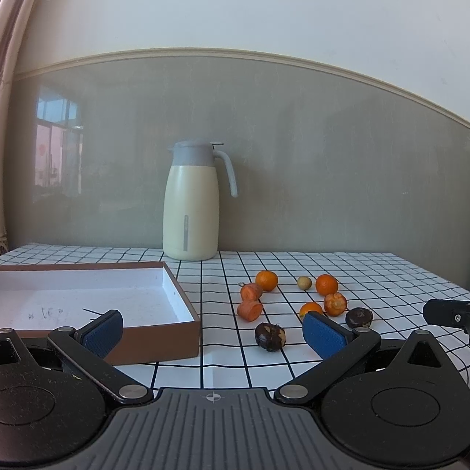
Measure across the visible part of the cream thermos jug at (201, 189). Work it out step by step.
Actual size ≈ 27.5 cm
Endpoints: (195, 260), (206, 141)
Size in pixels = √((206 - 195)² + (260 - 141)²) = 120 px
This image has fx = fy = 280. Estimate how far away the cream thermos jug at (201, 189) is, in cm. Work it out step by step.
Depth = focal length × actual size / size in pixels = 280 × 27.5 / 120 = 64.2 cm
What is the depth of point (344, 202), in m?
0.74
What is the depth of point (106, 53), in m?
0.61
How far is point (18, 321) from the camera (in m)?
0.30
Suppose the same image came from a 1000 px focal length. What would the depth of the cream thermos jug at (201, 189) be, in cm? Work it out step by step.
Depth = focal length × actual size / size in pixels = 1000 × 27.5 / 120 = 229.2 cm
